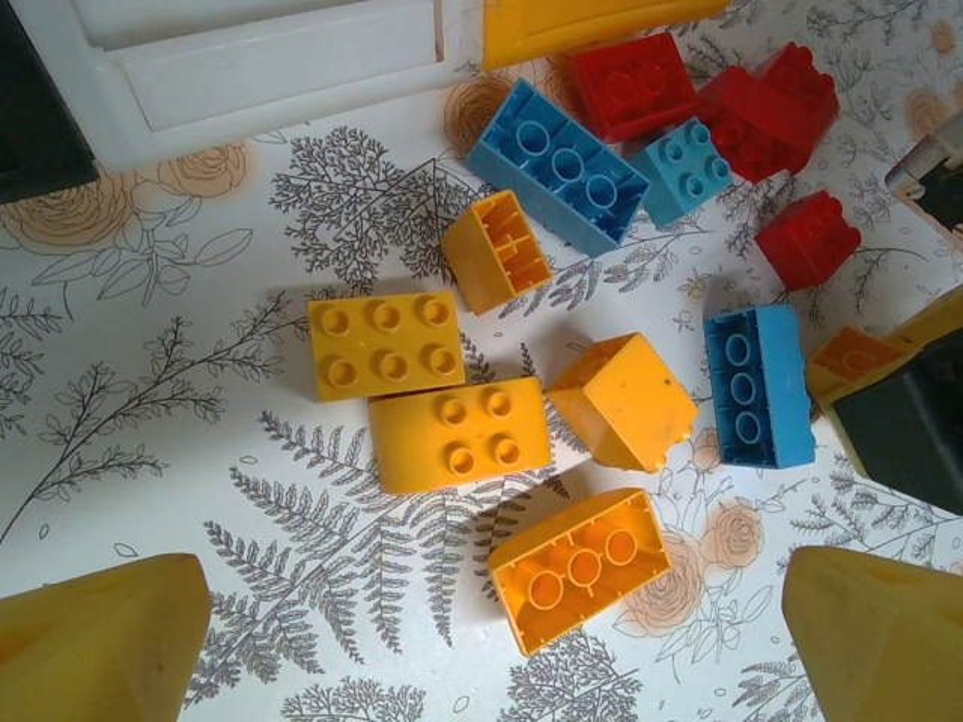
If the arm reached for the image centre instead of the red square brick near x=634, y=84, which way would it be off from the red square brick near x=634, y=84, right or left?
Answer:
left
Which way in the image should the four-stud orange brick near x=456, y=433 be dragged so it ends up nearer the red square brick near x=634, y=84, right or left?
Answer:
right
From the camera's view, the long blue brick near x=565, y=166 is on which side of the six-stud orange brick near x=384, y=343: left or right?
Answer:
right
